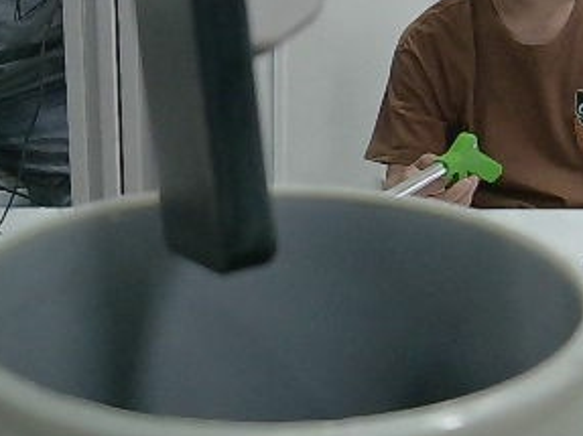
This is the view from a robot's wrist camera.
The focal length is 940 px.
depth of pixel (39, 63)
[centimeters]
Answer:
~154.3 cm
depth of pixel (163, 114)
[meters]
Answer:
~0.126 m
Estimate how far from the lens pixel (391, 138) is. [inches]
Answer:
~62.8 in
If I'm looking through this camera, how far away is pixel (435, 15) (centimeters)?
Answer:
~158.9 cm
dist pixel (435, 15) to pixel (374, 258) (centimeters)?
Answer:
~149.5 cm
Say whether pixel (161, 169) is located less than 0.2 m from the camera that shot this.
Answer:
Yes
